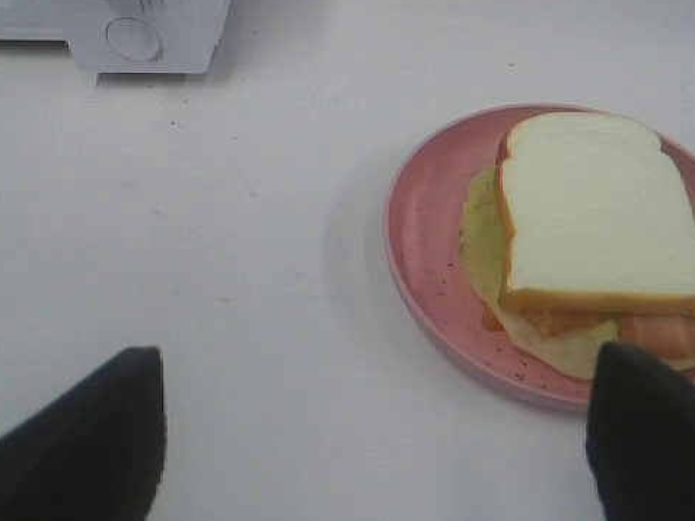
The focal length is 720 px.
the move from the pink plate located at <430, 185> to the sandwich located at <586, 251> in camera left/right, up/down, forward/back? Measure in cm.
Right by 7.4 cm, then down by 3.6 cm, then back by 7.9 cm
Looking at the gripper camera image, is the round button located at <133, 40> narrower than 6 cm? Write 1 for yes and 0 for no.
1
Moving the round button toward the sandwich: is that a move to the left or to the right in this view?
Right
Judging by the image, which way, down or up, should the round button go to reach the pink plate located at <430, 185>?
Down
